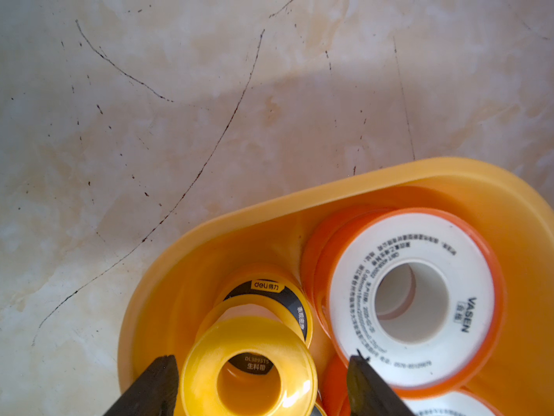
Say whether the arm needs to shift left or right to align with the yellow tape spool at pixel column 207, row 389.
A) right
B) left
B

